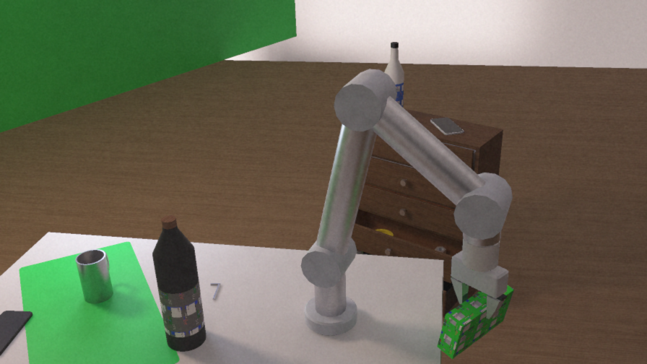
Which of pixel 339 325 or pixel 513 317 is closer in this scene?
pixel 339 325

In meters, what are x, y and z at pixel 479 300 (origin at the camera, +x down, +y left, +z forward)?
(0.243, -0.322, 1.339)

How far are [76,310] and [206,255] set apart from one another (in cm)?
36.8

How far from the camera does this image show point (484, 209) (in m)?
1.194

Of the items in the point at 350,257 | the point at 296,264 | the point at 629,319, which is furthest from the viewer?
the point at 629,319

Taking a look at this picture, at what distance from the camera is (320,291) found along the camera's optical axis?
4.756ft

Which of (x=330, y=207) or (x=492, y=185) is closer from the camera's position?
(x=492, y=185)

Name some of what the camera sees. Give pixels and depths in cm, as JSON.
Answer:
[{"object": "box", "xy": [469, 323], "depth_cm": 129.2}, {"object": "mug", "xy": [94, 276], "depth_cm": 157.2}, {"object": "bottle", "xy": [178, 288], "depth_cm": 136.2}]

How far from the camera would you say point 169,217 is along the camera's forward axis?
1.342m

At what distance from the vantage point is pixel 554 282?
268.7 cm

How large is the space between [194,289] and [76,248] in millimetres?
622

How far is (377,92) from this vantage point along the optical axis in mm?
1194

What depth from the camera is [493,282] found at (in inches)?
49.78

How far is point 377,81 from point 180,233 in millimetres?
513

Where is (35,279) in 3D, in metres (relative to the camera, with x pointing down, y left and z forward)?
(0.257, 0.758, 1.706)

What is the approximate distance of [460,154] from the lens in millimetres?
2341

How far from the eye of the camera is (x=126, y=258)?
1788mm

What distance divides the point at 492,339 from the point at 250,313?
1.173 metres
